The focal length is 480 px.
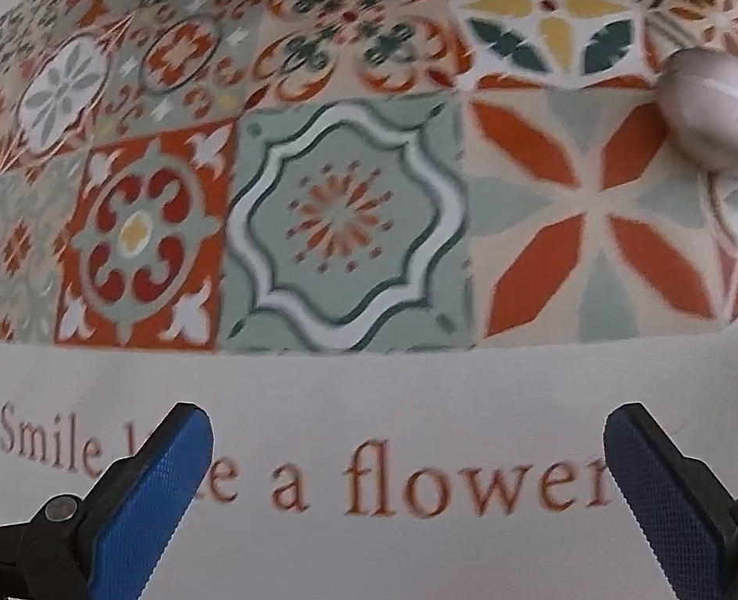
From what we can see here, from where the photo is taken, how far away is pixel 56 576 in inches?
2.10

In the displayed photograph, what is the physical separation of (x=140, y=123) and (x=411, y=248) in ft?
0.495

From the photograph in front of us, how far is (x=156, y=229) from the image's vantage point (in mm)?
191

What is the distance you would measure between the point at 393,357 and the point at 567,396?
0.194 feet

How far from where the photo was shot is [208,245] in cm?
18.4

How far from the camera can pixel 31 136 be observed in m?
0.230

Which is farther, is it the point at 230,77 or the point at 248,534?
the point at 230,77

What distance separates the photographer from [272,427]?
0.164 metres

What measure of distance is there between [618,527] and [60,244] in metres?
0.265

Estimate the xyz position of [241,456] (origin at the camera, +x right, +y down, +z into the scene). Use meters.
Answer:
(-0.046, 0.056, 0.164)

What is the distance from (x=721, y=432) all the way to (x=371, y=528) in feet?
0.412

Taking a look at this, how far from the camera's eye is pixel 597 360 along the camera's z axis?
0.146 m

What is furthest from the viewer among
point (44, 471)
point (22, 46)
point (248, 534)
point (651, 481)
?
point (22, 46)

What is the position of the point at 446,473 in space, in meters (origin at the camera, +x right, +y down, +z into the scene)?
(0.024, 0.057, 0.149)

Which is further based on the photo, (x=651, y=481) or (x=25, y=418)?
(x=25, y=418)

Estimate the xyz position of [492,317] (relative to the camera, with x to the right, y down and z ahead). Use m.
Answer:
(0.041, 0.006, 0.156)

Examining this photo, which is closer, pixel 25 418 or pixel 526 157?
pixel 526 157

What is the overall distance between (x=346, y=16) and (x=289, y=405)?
0.559 feet

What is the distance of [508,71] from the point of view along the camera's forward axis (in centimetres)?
17.4

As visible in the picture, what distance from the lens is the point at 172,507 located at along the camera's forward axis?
92 millimetres

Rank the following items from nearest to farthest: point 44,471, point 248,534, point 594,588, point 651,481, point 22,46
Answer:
1. point 651,481
2. point 594,588
3. point 248,534
4. point 44,471
5. point 22,46

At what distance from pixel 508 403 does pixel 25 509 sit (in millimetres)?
232

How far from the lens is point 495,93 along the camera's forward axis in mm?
173
